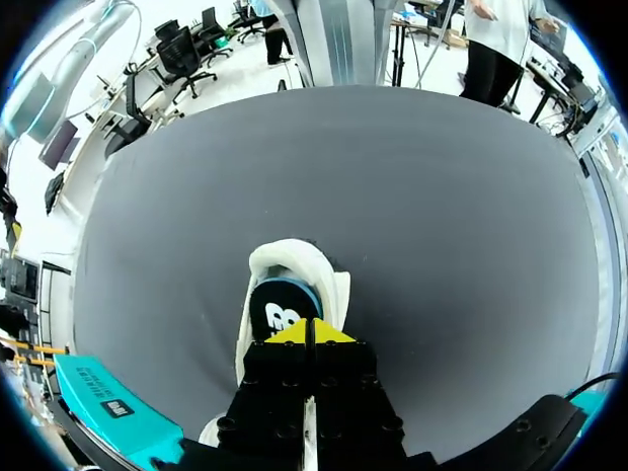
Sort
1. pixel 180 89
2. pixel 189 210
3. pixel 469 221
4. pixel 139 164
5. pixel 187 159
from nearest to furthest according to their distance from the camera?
1. pixel 469 221
2. pixel 189 210
3. pixel 187 159
4. pixel 139 164
5. pixel 180 89

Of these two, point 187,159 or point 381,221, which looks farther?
point 187,159

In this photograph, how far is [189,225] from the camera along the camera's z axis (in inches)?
11.79

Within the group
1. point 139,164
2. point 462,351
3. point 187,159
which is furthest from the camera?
point 139,164

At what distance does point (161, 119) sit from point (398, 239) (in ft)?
8.642

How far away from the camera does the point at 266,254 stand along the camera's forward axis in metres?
0.140

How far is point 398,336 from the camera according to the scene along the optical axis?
0.675ft

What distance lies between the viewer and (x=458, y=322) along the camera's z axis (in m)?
0.197

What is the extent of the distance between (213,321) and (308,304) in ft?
0.606

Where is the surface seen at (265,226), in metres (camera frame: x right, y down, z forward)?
(-0.063, -0.012, 0.276)

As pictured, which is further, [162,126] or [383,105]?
[162,126]

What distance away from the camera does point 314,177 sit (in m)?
0.290

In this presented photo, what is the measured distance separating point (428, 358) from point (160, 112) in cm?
269.7

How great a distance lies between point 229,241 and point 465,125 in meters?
0.456

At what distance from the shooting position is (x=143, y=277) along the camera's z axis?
286 mm

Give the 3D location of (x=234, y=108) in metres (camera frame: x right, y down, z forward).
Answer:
(-0.173, -0.279, 0.387)

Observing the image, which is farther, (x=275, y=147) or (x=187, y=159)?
(x=187, y=159)

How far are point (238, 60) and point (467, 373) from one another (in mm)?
3507

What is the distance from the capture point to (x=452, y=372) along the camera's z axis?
0.177m

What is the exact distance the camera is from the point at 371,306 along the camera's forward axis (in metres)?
0.223

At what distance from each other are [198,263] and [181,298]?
0.194 ft

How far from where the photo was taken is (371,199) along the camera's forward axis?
10.46 inches

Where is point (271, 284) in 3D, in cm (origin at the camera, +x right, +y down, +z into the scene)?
(-2.8, 3.3, 13.9)
